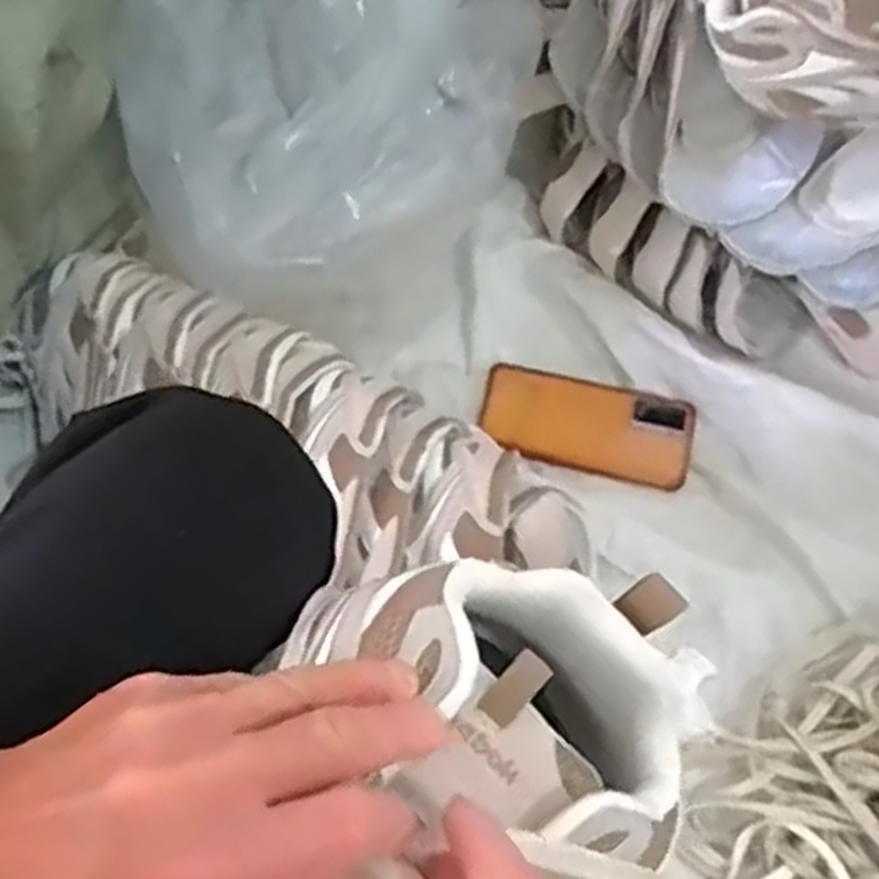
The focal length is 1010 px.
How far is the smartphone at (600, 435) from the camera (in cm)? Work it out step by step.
Edges: (482, 402), (692, 450)
Physical size across the line of sight ≈ 17.2 cm
Apparent size = √((692 − 482)² + (450 − 402)²) = 215 px
Depth = focal length × physical size ÷ apparent size = 1010 × 17.2 ÷ 215 = 80.8 cm
